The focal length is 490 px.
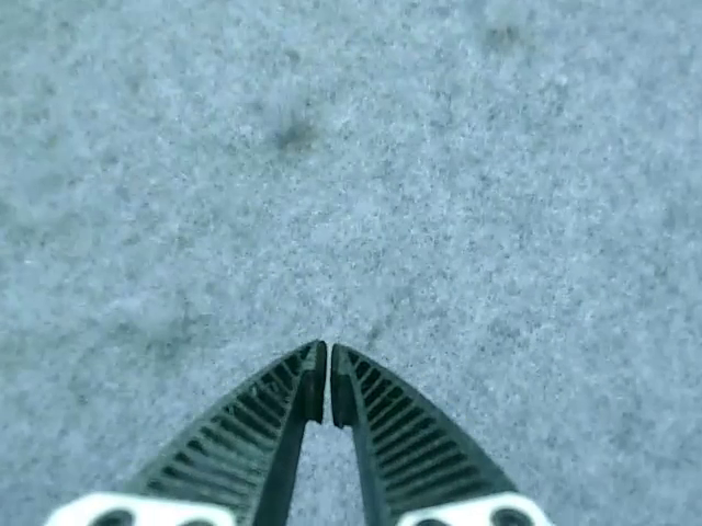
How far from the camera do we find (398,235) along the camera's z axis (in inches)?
6.80

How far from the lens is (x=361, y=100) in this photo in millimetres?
192

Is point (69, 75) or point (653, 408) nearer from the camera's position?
point (653, 408)

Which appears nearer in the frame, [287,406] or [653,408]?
[287,406]

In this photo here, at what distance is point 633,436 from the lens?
0.502 ft

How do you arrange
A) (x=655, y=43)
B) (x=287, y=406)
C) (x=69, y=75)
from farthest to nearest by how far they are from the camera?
(x=655, y=43)
(x=69, y=75)
(x=287, y=406)

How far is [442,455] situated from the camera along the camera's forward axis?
0.088m

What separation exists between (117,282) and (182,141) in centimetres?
5.6

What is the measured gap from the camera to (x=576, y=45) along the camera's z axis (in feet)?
0.679

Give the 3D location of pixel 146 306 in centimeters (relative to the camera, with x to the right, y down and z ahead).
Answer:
(-7.0, 1.4, 15.9)

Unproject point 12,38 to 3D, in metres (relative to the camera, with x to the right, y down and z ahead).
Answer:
(-0.138, -0.089, 0.193)

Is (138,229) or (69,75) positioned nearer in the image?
(138,229)

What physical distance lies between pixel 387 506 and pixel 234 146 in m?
0.141

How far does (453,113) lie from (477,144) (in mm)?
16

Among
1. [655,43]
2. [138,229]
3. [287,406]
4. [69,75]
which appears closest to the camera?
[287,406]

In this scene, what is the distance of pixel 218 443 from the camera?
0.090 meters

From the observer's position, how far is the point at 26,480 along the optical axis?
0.140 meters

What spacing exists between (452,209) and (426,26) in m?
0.085

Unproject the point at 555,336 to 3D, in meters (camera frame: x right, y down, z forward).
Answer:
(0.063, 0.024, 0.163)

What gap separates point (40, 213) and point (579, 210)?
18.8 cm

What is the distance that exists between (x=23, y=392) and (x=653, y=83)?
25.3 cm

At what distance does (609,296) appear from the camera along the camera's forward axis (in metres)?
0.169

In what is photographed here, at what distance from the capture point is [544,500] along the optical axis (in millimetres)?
145
